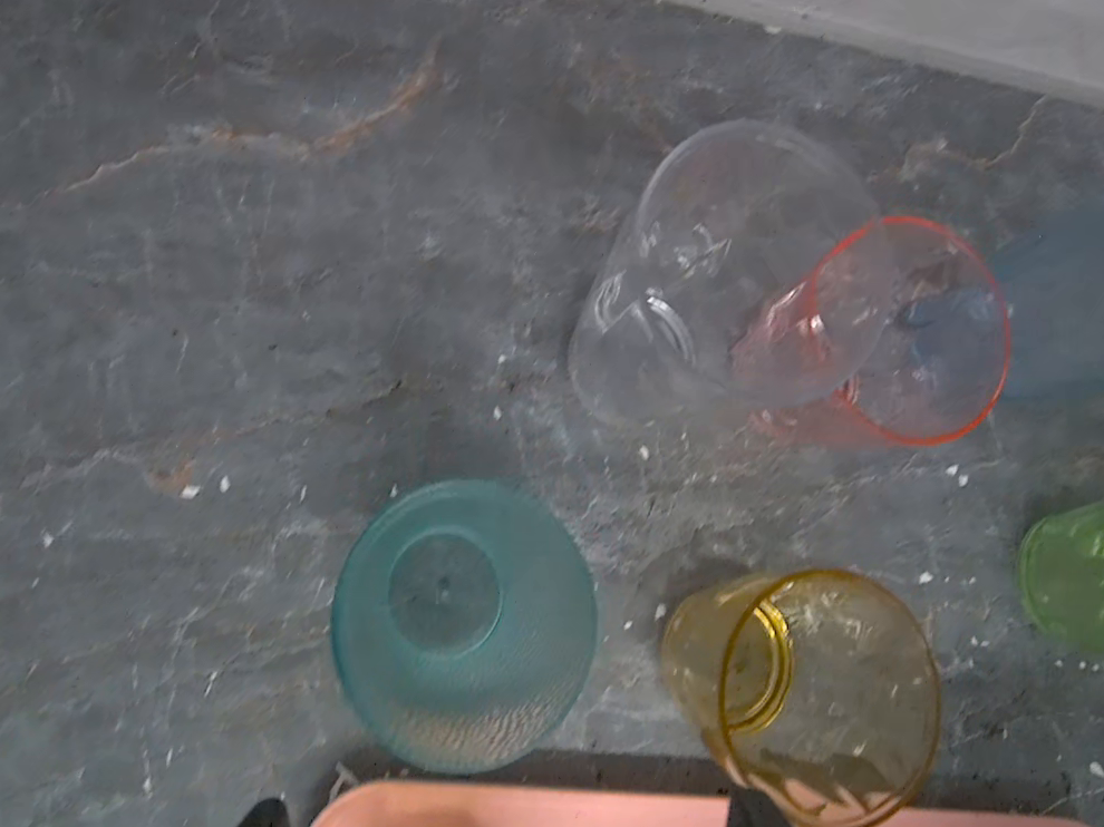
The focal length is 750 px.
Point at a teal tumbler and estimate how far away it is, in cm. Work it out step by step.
Pixel: (486, 696)
Edges: (358, 714), (568, 532)
Size in pixels = √((568 − 358)² + (714 − 532)²) = 278 px
True size ≈ 7.9 cm
Distance = focal length × true size ÷ size in pixels = 750 × 7.9 ÷ 278 = 21.3 cm
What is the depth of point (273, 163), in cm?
34.7
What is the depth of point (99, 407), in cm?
32.1
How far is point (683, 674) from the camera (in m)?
0.297
